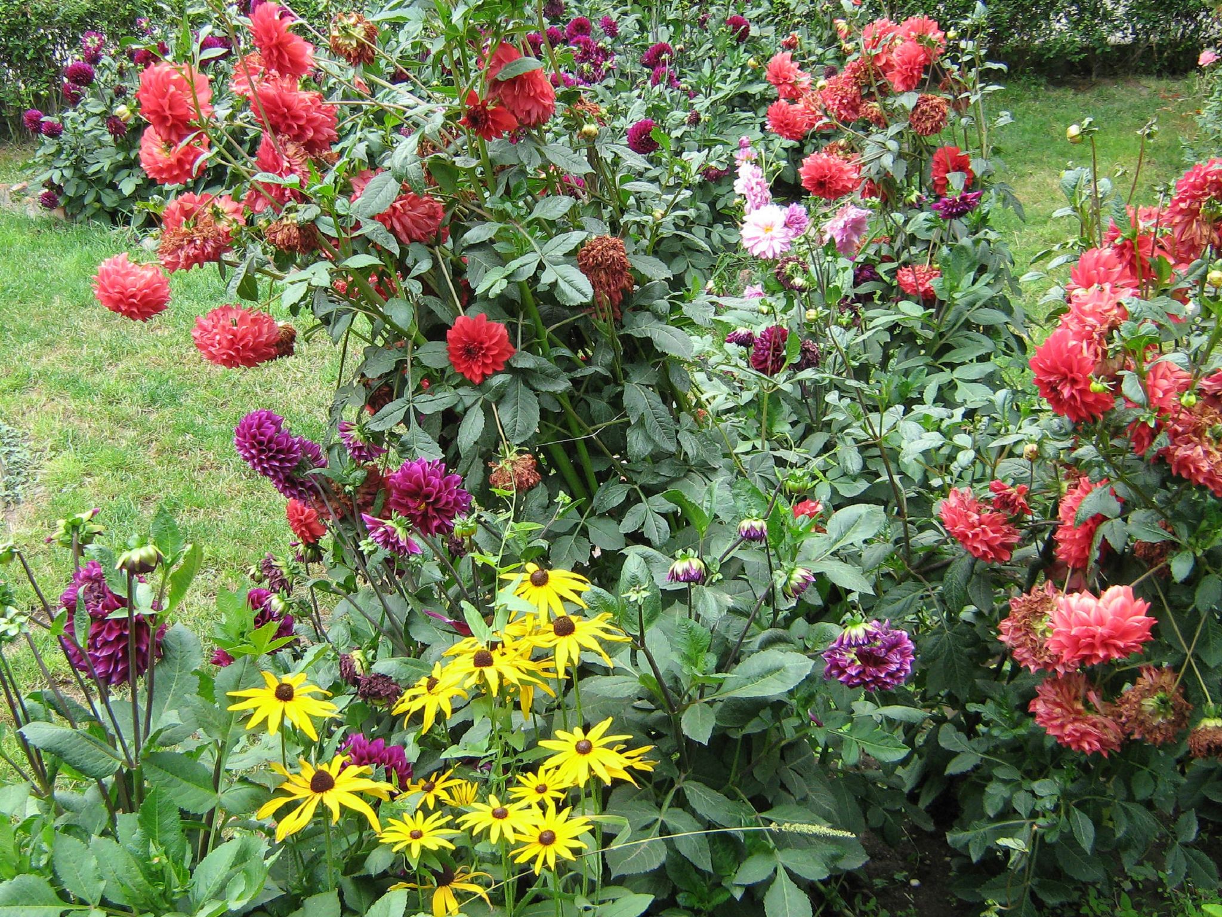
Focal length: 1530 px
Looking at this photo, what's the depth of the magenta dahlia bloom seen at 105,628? 126 cm.
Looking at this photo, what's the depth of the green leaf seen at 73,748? 121 cm.
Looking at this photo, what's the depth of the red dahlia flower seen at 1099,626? 134 cm.
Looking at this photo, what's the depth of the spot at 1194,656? 143 cm.
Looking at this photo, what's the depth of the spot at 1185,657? 143 cm.
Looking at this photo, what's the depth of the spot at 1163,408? 134 cm.
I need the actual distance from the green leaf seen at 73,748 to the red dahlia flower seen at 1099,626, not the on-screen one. 87 cm.
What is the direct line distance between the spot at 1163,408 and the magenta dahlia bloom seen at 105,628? 92 cm.
